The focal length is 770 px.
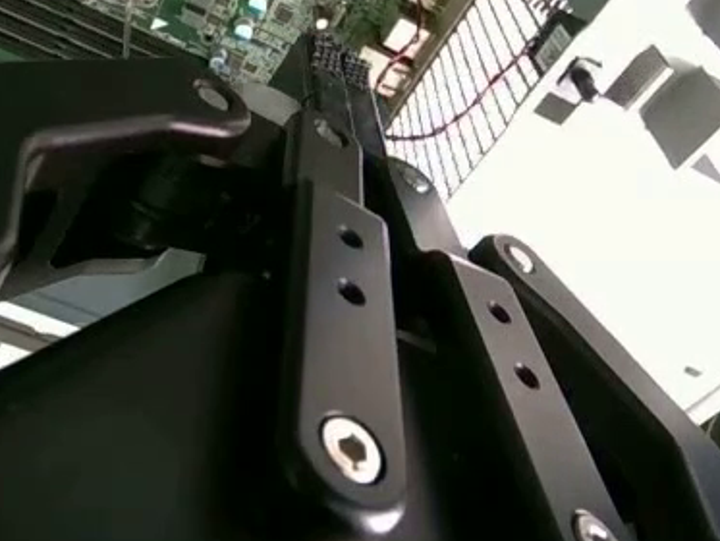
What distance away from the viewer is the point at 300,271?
0.292 feet

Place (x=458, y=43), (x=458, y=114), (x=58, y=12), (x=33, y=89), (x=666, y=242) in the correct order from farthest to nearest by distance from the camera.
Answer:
(x=666, y=242), (x=58, y=12), (x=458, y=43), (x=458, y=114), (x=33, y=89)

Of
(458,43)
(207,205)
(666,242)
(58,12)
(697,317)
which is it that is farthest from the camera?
(697,317)

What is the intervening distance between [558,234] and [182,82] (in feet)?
1.228

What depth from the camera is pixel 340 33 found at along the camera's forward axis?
13.59 inches

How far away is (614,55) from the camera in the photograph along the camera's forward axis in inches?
7.78

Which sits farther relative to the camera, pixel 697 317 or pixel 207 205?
pixel 697 317

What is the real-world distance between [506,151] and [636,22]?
45 mm

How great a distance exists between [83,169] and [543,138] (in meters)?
0.148

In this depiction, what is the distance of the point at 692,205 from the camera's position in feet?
1.481

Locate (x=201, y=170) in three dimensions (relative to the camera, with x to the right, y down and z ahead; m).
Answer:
(-0.023, -0.015, 0.111)

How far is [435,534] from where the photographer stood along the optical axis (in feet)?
0.264

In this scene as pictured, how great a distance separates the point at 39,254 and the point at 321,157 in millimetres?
45

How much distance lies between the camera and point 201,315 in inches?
3.38

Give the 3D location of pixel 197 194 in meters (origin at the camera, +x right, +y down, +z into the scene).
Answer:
(-0.024, -0.011, 0.112)

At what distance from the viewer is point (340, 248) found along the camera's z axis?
9.7 cm

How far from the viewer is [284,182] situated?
11.2cm

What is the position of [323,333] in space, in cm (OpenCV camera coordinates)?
(-0.4, 0.7, 8.2)

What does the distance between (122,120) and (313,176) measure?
2.9cm

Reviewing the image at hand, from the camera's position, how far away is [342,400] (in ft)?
0.246

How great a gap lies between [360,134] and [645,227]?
1.164 ft

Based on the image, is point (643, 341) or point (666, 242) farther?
point (643, 341)

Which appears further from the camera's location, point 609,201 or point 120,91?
point 609,201
